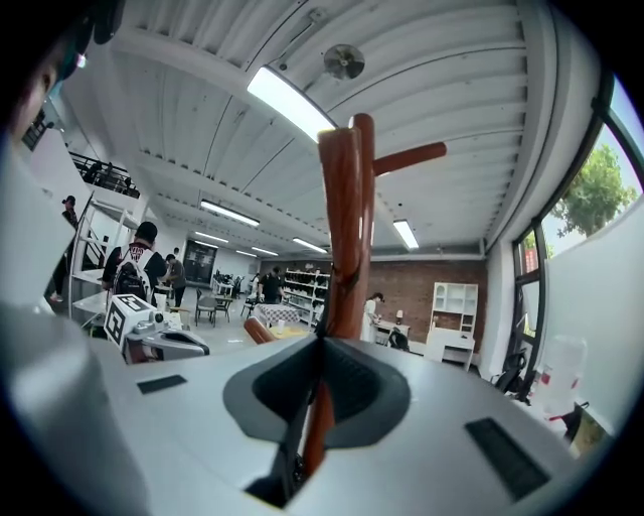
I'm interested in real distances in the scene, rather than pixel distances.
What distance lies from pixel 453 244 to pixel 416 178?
277.6 centimetres

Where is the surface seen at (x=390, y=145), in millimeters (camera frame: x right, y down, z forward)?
(683, -1150, 1255)

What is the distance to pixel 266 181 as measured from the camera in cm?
221.0

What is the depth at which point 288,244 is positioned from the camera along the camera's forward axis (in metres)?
5.511

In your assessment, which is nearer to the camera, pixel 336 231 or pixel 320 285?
pixel 336 231

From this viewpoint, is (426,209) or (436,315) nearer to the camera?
(426,209)

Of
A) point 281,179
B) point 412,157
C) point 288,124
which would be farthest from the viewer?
point 281,179

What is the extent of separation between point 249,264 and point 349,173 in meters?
7.522

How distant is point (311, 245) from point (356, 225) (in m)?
4.150

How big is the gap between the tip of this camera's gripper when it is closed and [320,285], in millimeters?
5249

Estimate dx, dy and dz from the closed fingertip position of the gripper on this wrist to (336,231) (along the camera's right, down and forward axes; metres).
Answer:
(0.016, -0.073, 0.000)

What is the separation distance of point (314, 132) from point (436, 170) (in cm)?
147.2

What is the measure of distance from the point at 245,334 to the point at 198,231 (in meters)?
4.171

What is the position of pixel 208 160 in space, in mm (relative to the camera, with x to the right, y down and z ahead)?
(-1708, -1460, 1698)

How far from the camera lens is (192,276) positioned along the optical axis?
542.4 cm

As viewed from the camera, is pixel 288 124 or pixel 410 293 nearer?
pixel 288 124

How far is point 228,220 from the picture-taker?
396.9 cm

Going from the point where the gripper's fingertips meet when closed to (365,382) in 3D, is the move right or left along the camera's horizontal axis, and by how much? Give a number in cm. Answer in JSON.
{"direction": "right", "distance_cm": 3.1}

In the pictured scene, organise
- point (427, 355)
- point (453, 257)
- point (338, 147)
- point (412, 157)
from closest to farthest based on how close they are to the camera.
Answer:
point (338, 147) < point (412, 157) < point (427, 355) < point (453, 257)

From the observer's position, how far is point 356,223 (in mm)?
104

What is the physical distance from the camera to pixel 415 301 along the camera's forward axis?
12.184 ft

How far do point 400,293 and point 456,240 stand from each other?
2.045 meters

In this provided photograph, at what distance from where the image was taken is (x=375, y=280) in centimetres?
459.1

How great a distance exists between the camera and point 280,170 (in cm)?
193.0

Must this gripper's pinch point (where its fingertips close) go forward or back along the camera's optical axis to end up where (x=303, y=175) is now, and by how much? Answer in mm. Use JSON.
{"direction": "forward", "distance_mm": 1885}

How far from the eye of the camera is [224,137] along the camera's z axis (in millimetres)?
1318

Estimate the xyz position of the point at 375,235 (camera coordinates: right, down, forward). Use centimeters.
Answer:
(130.8, -59.0, 365.7)
